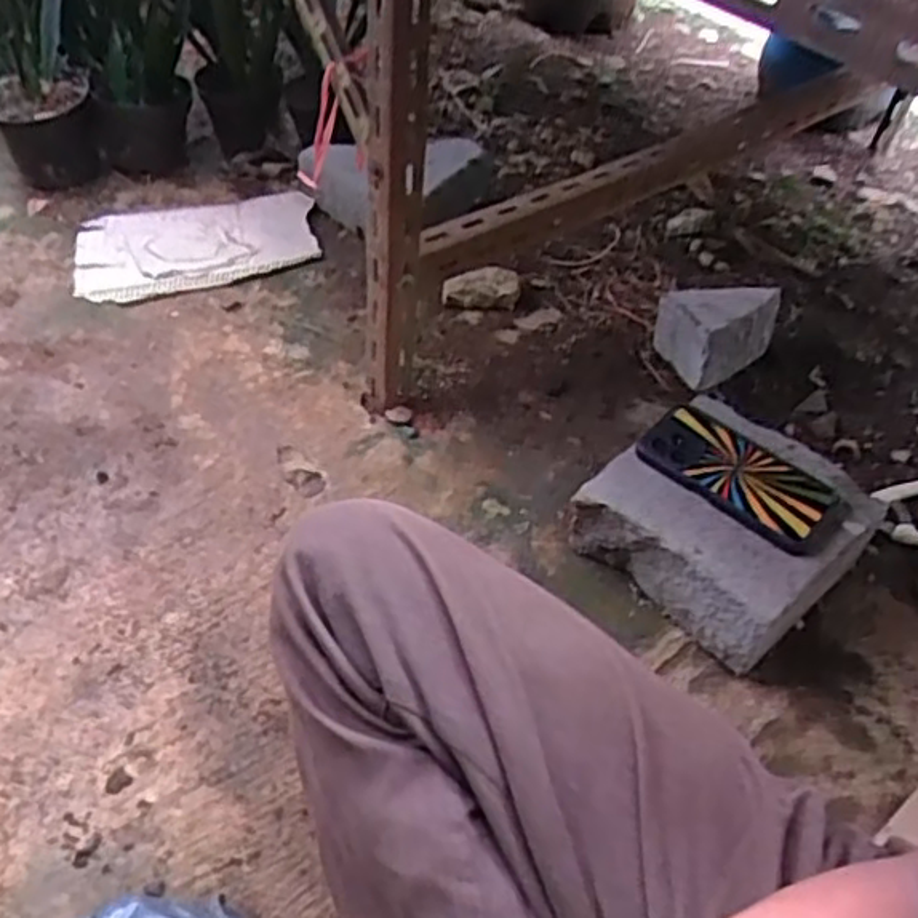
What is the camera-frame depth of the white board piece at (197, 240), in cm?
116.1
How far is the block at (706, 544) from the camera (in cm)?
83.3
